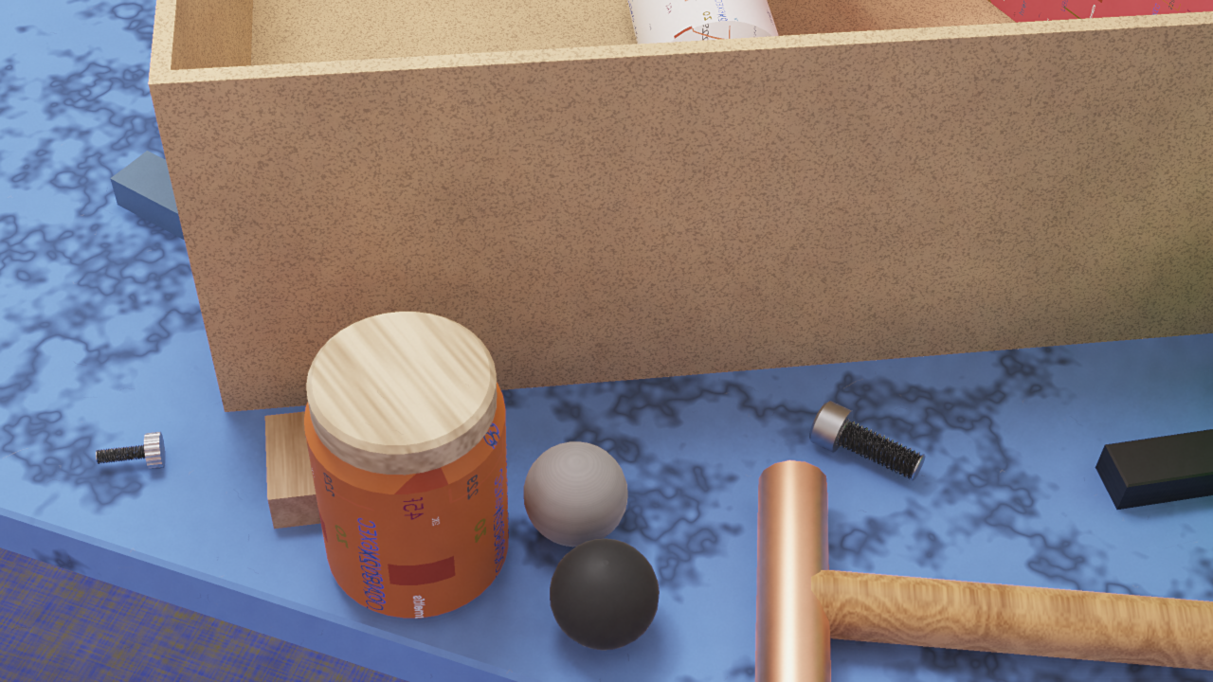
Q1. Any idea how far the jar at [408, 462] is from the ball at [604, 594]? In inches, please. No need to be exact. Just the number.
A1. 3

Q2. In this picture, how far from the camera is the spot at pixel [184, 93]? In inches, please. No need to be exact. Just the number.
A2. 21

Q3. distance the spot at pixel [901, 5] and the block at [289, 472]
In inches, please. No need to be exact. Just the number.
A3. 17

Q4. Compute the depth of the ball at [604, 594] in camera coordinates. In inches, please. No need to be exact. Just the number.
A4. 22

